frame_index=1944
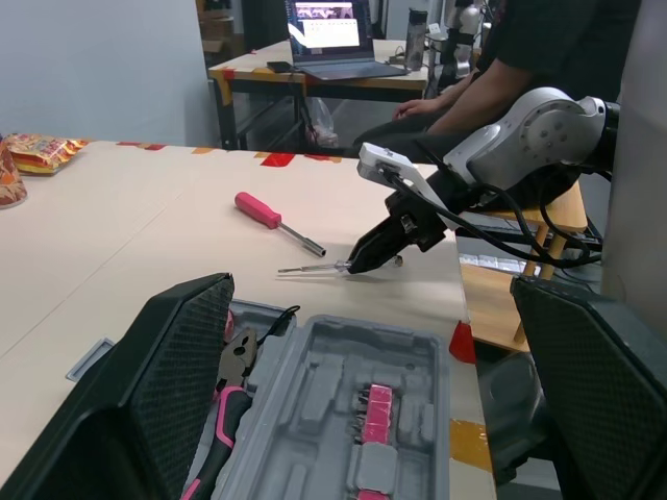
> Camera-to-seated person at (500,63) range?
About 0.870 m from the camera.
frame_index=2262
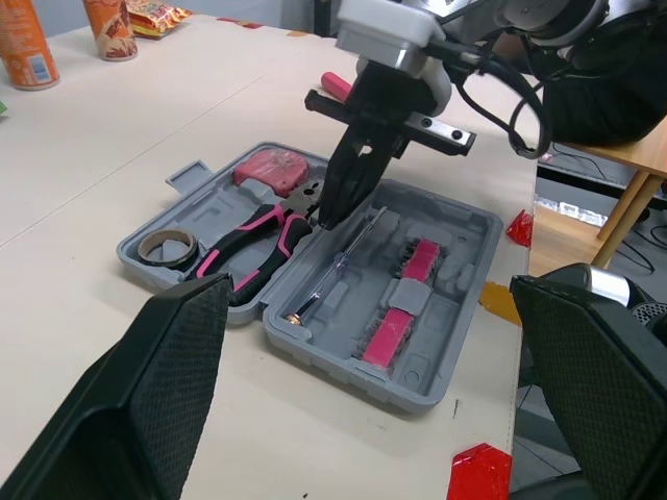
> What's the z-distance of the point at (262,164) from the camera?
Roughly 0.393 m from the viewpoint.
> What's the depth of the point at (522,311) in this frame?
It's roughly 0.098 m from the lens.
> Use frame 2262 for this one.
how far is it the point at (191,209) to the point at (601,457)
approx 0.332 m
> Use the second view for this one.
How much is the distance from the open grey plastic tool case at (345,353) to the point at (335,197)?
Somewhere around 0.112 m.
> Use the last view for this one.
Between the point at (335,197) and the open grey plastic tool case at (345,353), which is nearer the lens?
The closer one is the open grey plastic tool case at (345,353).
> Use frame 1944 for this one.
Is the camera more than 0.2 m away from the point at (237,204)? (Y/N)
Y.
